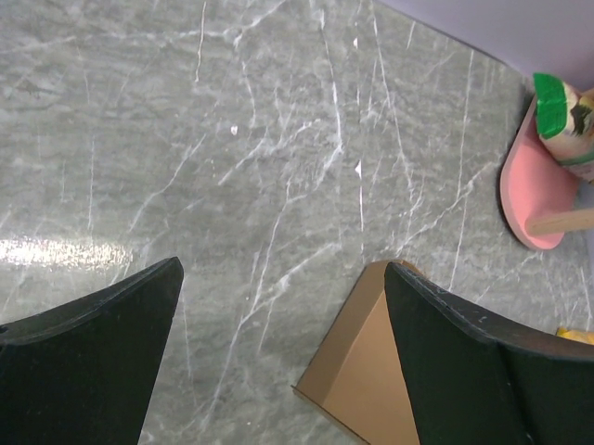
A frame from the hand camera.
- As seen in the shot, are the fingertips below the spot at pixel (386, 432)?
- No.
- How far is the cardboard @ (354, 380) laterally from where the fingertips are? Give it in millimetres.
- 75mm to the right or so.
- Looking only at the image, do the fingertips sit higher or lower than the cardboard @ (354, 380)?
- In the image, the fingertips appear higher than the cardboard @ (354, 380).
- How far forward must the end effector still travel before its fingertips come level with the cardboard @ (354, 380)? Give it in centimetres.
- 5cm.
